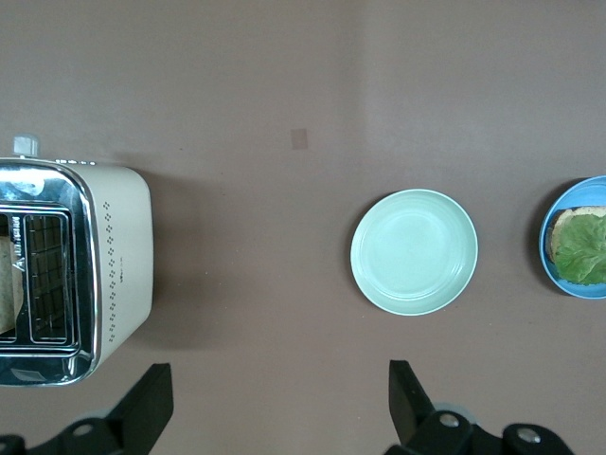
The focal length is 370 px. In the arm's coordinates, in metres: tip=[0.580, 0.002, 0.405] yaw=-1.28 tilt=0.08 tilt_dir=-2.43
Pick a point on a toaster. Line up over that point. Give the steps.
Toaster: pixel (77, 239)
Spot straight below the gripper: (291, 230)
Gap right in the image: about -0.220 m
Gap up in the image: about 0.026 m, after correcting for the viewing angle (in raw pixels, the point is below the landing spot)
Image right, in the arm's axes = (cos(yaw), sin(yaw)) = (cos(-1.28), sin(-1.28)) = (0.287, -0.958)
Image up, in the arm's axes = (-sin(yaw), cos(yaw)) = (0.958, 0.287)
Move = gap right * image right + gap up * image up = -0.220 * (0.287, -0.958) + 0.026 * (0.958, 0.287) = (-0.038, 0.218) m
Goal = tip + move = (0.580, 0.002) + (-0.038, 0.218) = (0.542, 0.220) m
Length of the move = sqrt((-0.038)^2 + 0.218^2) = 0.221 m
Lined up before the move (within 0.02 m)? 0.221 >= 0.02, so no
